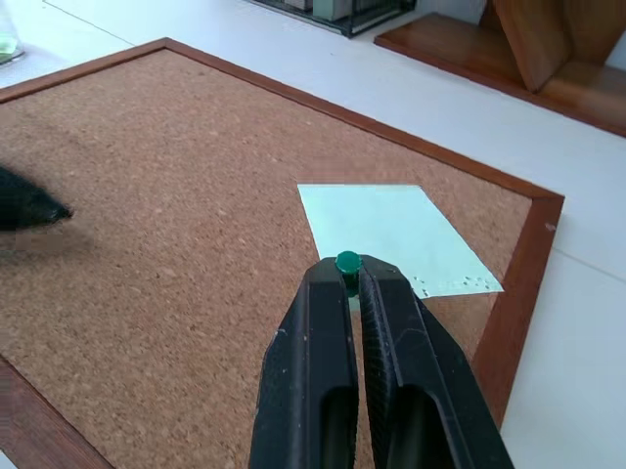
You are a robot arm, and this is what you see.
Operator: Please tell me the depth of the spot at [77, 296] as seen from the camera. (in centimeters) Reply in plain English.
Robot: From where the picture was taken, the spot at [77, 296] is about 17.2 centimeters away.
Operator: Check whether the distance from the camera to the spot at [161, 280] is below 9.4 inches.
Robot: yes
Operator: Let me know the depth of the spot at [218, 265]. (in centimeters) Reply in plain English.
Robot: The estimated depth of the spot at [218, 265] from the camera is 19.2 centimeters.
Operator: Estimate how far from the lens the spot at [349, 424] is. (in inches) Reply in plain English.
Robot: Relative to the camera, the spot at [349, 424] sits at a depth of 2.4 inches.
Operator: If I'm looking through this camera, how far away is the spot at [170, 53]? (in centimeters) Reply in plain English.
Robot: Along the camera's viewing axis, the spot at [170, 53] is 36.0 centimeters out.
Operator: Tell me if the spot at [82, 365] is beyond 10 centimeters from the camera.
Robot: yes
